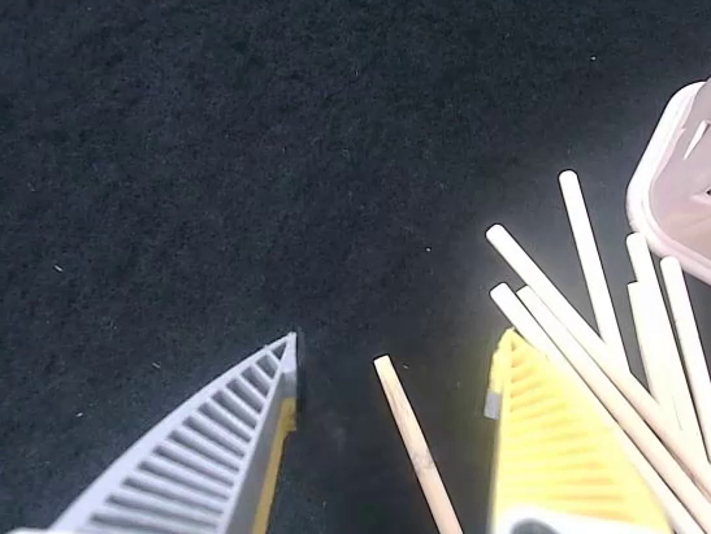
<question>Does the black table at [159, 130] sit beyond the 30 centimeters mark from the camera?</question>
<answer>no</answer>
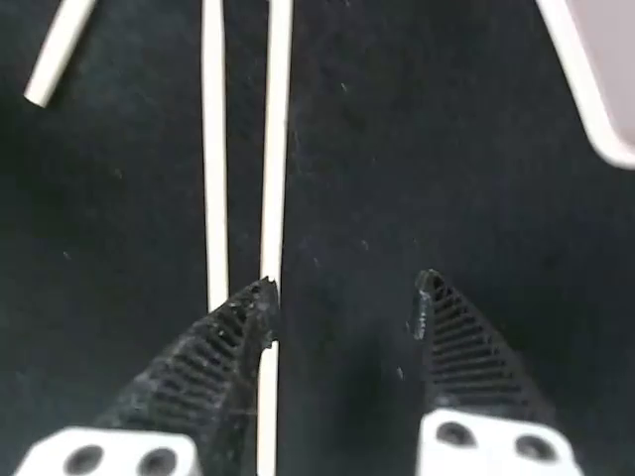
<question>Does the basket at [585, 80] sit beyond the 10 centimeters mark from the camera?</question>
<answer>yes</answer>
